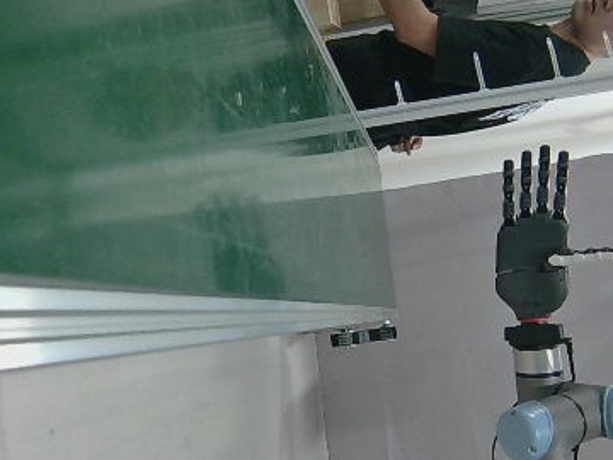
- the person located at x=491, y=40 distance from lens: 1.68 m
- point x=116, y=218 z distance from camera: 0.27 m
- viewer distance to point x=487, y=457: 1.51 m
- depth at point x=257, y=391: 1.15 m
- point x=441, y=189 depth from viewpoint: 1.61 m
- spatial distance point x=257, y=391 to the person located at x=491, y=40: 0.95 m
- closer to viewer point x=492, y=457 vs point x=162, y=247: point x=162, y=247
